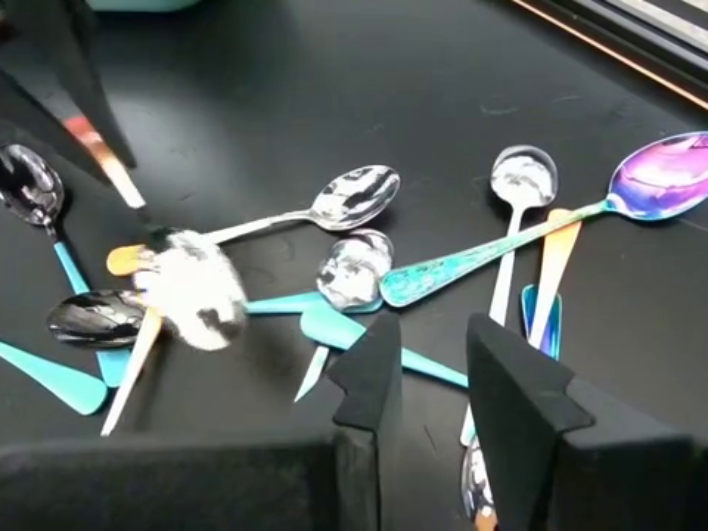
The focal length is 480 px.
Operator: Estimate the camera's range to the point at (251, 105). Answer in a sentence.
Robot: Seen from the camera, the point at (251, 105) lies at a depth of 32 centimeters.
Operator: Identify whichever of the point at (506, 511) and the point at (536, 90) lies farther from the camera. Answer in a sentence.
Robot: Given the point at (506, 511) and the point at (536, 90), the farther one from the lens is the point at (536, 90).
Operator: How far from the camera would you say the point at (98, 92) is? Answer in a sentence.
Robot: Relative to the camera, the point at (98, 92) sits at a depth of 22 centimeters.
